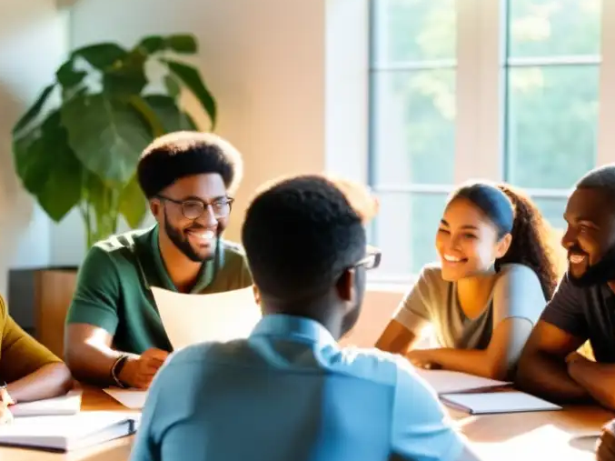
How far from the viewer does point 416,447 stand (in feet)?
5.61

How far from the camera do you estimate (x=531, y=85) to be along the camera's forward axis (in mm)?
4951

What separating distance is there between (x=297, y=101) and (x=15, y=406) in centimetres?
276

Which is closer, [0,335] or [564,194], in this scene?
[0,335]

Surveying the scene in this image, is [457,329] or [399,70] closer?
[457,329]

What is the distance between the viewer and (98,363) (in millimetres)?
2973

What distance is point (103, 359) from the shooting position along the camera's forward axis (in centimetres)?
297

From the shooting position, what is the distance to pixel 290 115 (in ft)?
17.1

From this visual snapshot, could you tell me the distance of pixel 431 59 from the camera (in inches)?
203

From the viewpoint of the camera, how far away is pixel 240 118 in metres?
5.31

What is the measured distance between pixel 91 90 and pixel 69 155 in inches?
21.1

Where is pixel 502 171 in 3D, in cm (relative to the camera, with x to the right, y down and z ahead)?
(79, -24, 502)

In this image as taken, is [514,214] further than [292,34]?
No

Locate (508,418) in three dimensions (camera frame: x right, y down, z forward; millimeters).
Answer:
(423, 396, 2593)

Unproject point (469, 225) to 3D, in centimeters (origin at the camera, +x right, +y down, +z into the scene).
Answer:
(40, -1, 309)

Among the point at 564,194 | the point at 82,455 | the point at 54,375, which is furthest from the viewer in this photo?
the point at 564,194

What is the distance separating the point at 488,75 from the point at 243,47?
1.06 metres

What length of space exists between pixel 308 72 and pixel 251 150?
0.42 meters

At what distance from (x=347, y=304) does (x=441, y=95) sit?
11.5ft

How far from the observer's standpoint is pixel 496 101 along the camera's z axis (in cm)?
497

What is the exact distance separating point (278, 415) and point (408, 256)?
361 cm

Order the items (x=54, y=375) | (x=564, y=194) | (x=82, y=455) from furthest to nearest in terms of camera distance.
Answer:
1. (x=564, y=194)
2. (x=54, y=375)
3. (x=82, y=455)

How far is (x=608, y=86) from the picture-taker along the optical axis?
15.5 ft
